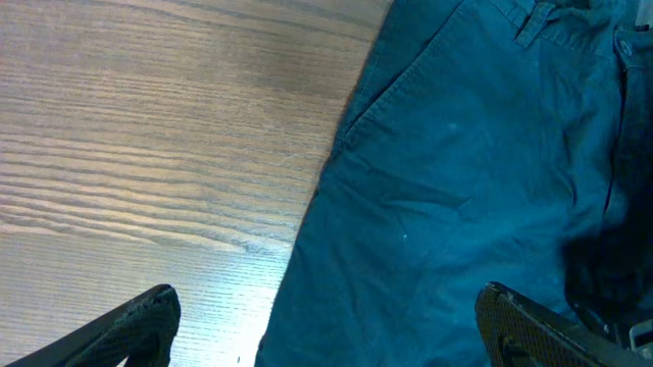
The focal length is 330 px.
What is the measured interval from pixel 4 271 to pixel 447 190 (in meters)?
0.388

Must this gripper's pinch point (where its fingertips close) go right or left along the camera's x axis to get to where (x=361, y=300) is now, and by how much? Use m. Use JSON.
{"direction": "right", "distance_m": 0.030}

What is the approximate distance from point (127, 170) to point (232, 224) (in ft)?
0.331

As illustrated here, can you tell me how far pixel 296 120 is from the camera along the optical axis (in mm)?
290

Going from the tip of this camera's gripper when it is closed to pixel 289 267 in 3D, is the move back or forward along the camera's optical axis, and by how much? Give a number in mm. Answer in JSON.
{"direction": "forward", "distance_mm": 196}

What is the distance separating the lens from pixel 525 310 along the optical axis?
77 millimetres

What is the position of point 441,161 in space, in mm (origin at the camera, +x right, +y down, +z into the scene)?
(101, -20, 297)

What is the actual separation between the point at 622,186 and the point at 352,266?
0.866 ft

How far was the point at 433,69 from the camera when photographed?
0.295 m

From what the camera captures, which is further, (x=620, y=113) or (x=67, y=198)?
(x=620, y=113)

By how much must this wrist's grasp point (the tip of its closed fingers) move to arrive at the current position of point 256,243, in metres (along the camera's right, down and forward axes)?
(-0.062, 0.018, 0.194)

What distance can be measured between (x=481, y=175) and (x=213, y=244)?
245 mm

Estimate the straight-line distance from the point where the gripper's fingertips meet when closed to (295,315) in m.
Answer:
0.216

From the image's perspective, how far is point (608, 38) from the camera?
303 millimetres

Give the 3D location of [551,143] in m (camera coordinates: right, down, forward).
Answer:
(0.205, -0.038, 0.303)

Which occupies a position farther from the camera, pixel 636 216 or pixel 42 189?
pixel 636 216

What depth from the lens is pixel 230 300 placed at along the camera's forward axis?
11.39 inches

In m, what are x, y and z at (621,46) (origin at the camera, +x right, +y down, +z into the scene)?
(0.271, -0.127, 0.303)

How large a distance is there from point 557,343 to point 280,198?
24.3cm

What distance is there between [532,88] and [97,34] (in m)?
0.385

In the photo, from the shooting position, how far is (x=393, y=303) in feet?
0.974

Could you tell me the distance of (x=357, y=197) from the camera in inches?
11.56

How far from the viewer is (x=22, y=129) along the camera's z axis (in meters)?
0.277

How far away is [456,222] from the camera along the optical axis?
299 millimetres
